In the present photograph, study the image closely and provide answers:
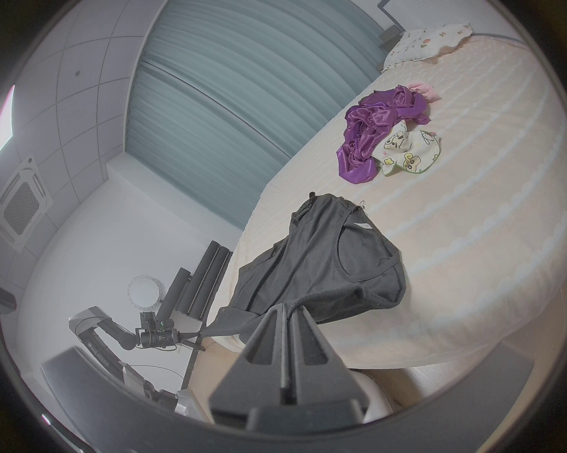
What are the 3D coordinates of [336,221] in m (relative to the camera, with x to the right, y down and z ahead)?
(0.124, -0.012, 0.341)

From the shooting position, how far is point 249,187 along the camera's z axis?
2119 millimetres

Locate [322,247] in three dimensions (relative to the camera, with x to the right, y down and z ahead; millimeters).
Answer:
(88, 48, 338)

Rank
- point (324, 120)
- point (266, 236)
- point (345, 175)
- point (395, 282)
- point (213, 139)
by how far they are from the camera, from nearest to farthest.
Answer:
1. point (395, 282)
2. point (345, 175)
3. point (266, 236)
4. point (324, 120)
5. point (213, 139)

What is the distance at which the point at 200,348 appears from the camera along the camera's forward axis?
1.553 meters

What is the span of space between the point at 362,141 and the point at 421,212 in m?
0.212

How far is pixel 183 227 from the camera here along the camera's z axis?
2203 mm

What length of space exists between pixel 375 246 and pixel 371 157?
221 mm

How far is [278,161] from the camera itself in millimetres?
1755

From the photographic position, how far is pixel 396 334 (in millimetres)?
139

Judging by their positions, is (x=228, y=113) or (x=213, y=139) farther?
(x=213, y=139)

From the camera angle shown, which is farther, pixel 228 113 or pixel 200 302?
pixel 200 302

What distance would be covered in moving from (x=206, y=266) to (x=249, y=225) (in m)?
1.497

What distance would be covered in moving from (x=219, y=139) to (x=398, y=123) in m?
1.941

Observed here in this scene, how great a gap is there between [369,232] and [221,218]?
270.4 cm

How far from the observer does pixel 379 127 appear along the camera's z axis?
0.280m

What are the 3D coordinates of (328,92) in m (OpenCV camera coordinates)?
(0.433, -1.290, 1.142)

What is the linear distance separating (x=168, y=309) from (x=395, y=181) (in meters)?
2.466

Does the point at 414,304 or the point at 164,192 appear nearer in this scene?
the point at 414,304

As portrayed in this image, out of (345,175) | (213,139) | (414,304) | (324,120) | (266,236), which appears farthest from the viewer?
(213,139)

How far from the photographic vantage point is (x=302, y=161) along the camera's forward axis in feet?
3.320

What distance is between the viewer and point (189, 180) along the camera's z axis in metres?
2.127

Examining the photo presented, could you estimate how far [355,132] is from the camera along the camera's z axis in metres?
0.387
